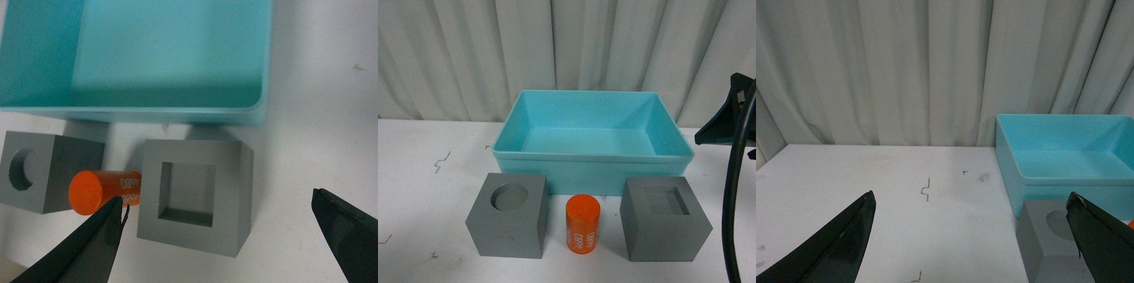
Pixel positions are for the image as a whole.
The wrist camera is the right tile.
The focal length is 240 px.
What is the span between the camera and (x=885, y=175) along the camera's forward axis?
0.527m

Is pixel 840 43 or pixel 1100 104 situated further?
pixel 1100 104

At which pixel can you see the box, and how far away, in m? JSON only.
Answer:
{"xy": [1063, 153], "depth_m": 0.592}

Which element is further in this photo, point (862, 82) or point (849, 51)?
point (862, 82)

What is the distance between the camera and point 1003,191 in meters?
0.479

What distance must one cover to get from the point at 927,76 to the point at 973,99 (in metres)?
0.115

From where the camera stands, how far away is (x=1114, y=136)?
572 mm

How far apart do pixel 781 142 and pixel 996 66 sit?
0.582 m

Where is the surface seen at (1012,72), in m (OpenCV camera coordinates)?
(0.141, -0.152, 0.493)

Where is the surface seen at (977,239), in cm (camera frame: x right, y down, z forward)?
(5.4, 15.5, 38.5)

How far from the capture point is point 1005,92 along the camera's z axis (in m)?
0.521

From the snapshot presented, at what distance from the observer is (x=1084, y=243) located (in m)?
0.089

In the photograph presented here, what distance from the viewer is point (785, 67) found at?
51.7 centimetres

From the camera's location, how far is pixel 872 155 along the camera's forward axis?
1.936 feet

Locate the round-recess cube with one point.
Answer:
[1051,242]

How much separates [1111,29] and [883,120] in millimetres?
518

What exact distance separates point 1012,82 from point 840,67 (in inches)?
14.60

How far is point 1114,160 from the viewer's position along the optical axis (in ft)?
1.853

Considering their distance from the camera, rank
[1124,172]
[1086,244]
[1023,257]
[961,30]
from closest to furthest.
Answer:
[1086,244] < [1023,257] < [961,30] < [1124,172]
